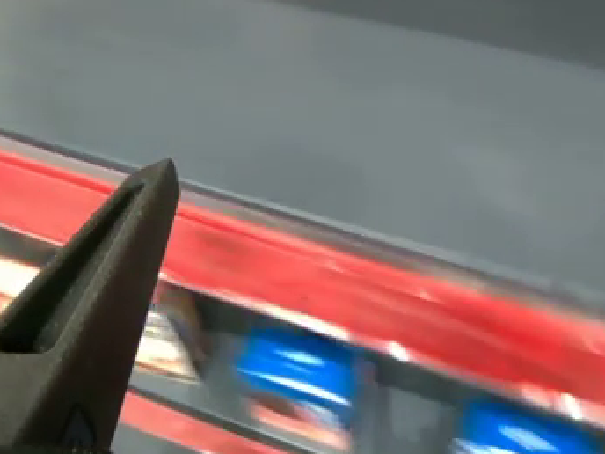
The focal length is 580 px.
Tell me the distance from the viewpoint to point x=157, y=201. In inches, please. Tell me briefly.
Measured from the camera, point x=157, y=201 is 4.5 inches away.
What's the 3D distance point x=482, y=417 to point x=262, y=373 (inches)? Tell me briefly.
The vector from point x=482, y=417 to point x=262, y=373 has a length of 7.2 inches.
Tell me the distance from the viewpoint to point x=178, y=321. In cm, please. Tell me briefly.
From where the picture was taken, point x=178, y=321 is about 55.0 centimeters away.
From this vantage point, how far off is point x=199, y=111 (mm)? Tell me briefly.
Along the camera's viewing axis, point x=199, y=111 is 306 millimeters out.
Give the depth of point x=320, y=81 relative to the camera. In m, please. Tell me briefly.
The z-distance from the camera to point x=320, y=81 is 0.314 meters.
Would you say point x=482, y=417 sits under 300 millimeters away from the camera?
No.
